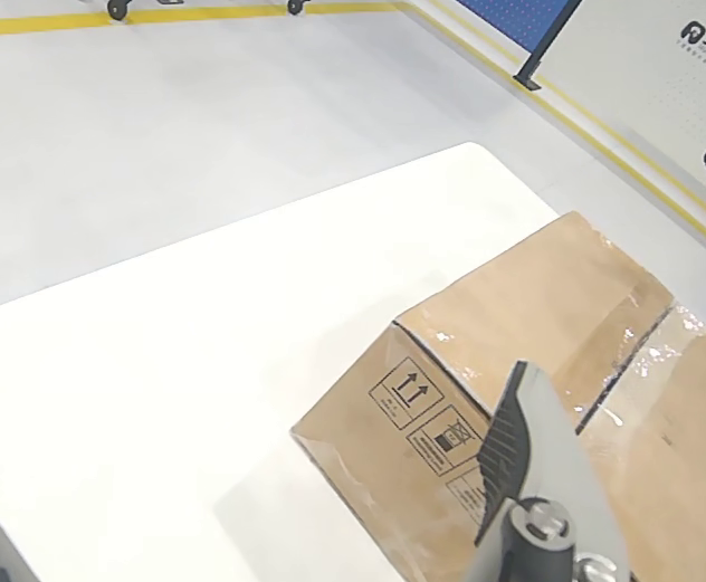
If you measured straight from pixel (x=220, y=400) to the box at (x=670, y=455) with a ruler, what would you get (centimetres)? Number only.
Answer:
32.3
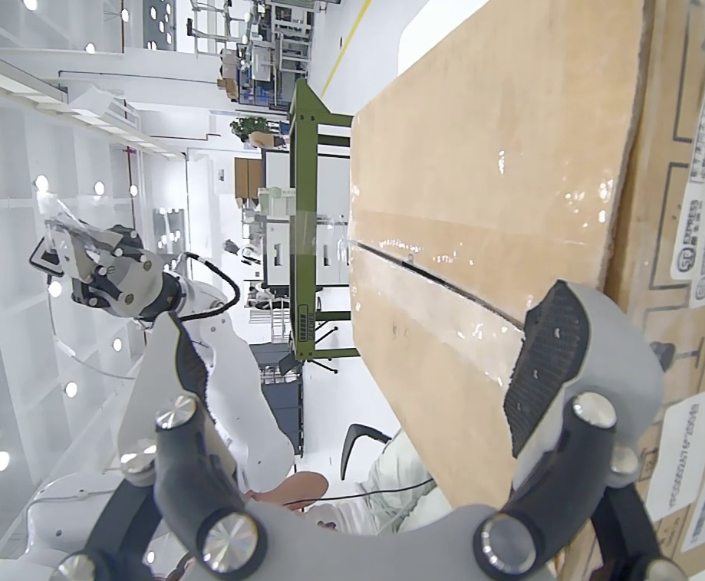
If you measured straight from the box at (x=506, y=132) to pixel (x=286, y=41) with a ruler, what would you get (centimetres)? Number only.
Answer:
589.8
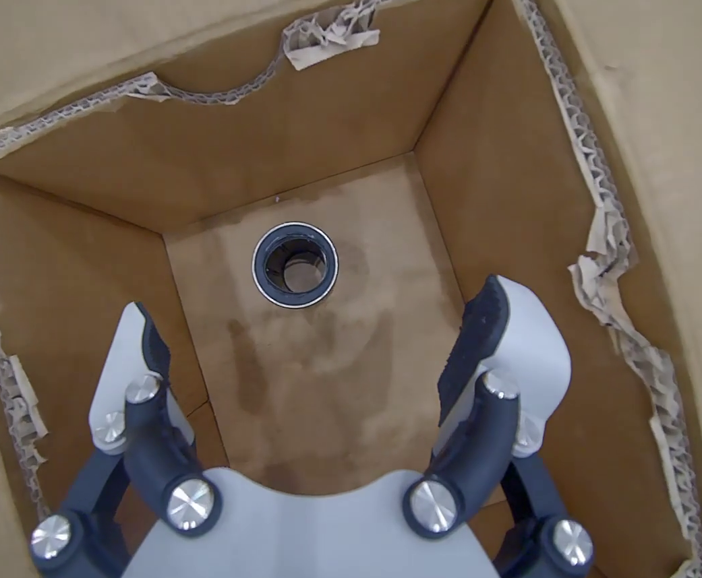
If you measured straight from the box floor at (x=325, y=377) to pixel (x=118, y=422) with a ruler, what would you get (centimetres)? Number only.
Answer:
18.3
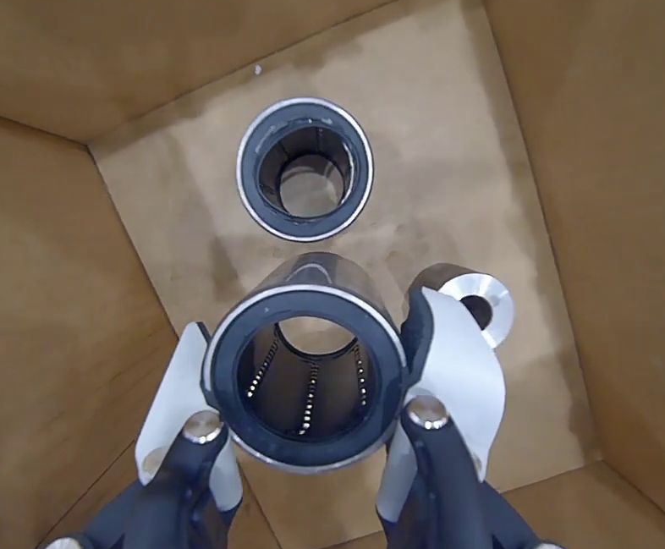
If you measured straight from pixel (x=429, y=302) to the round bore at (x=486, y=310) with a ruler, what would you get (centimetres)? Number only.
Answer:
8.6
